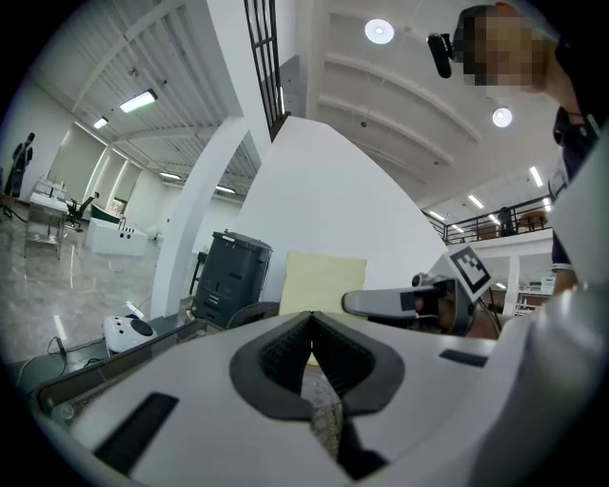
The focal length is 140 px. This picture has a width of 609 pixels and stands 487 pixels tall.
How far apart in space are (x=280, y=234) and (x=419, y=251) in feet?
7.96

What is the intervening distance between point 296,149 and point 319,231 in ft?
5.05

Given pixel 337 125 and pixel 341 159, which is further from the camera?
pixel 337 125

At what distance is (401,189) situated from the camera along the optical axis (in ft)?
7.67

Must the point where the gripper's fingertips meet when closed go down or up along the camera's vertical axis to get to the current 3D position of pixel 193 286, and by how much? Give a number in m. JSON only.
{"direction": "down", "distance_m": 0.756}

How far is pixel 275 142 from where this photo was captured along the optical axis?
89.59 inches

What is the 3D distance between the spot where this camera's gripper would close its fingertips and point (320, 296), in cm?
4.8

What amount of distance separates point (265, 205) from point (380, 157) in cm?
587.2

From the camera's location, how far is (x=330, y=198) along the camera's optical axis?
217.2cm

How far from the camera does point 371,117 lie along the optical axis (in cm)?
371.7

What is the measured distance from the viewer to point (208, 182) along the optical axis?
3.982 feet

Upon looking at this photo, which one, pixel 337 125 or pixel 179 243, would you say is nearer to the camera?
pixel 179 243

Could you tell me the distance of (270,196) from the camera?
2.12 meters

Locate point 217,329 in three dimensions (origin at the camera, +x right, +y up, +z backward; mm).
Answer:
(-351, -340, -463)

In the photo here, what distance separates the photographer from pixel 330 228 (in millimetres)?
2100

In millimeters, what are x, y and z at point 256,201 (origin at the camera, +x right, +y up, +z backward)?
(-771, 654, -2096)

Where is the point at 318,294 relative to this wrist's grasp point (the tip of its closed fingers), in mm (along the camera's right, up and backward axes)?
(5, -5, -49)

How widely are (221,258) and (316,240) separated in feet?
4.18

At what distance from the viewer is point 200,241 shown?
4094 millimetres

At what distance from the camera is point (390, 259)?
2.12 meters

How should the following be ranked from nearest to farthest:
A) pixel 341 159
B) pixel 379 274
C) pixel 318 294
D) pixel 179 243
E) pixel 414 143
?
pixel 318 294
pixel 179 243
pixel 379 274
pixel 341 159
pixel 414 143

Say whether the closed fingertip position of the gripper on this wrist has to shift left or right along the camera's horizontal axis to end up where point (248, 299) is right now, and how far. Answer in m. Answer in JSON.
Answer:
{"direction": "left", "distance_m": 0.558}

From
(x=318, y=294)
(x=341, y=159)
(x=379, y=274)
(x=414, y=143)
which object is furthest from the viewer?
(x=414, y=143)

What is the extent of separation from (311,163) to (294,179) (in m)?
0.44

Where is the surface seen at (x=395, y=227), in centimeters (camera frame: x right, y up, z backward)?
(150.6, 26.8, -220.6)

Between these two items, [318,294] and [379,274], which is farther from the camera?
[379,274]

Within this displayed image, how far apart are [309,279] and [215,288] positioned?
1.34m
